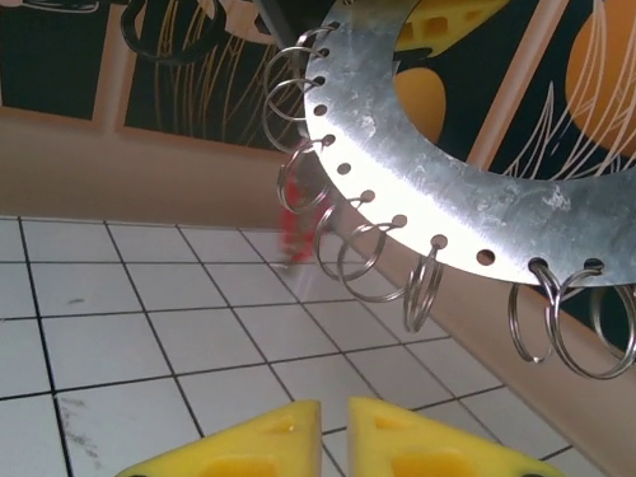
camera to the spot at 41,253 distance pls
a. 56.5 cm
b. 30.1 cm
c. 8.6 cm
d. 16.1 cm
a. 56.5 cm
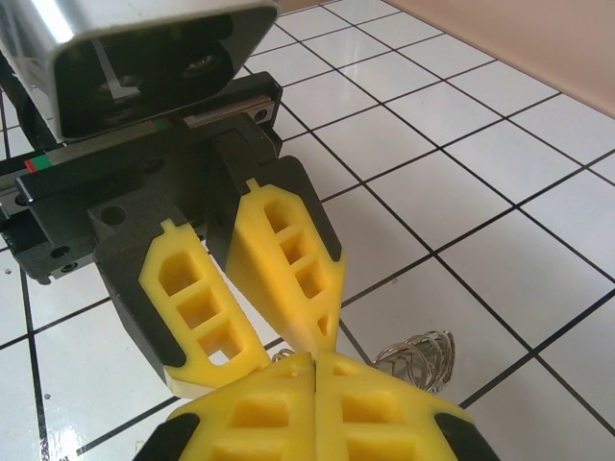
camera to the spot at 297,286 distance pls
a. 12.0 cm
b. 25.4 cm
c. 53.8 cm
a. 12.0 cm
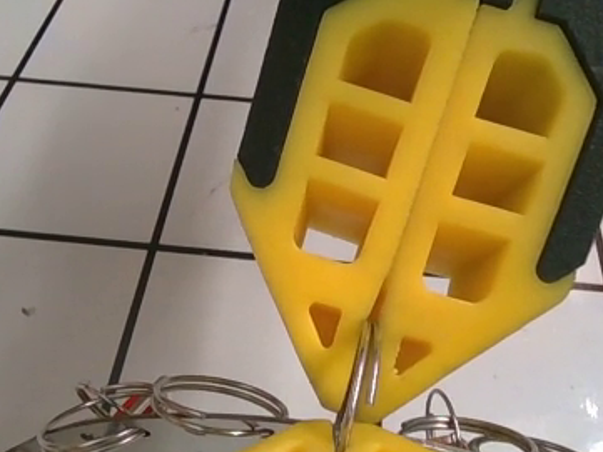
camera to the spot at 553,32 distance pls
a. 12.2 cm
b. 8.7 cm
b. 8.7 cm
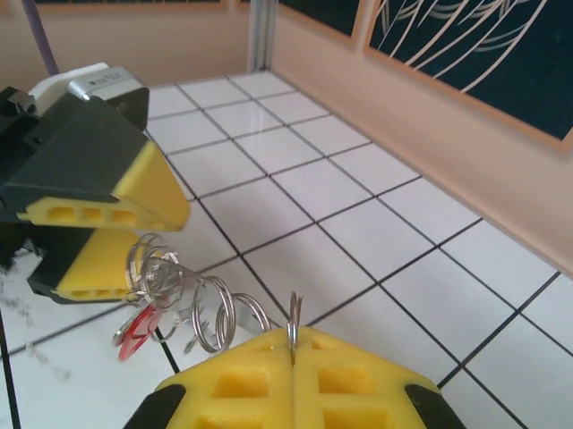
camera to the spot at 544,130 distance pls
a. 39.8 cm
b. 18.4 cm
a. 39.8 cm
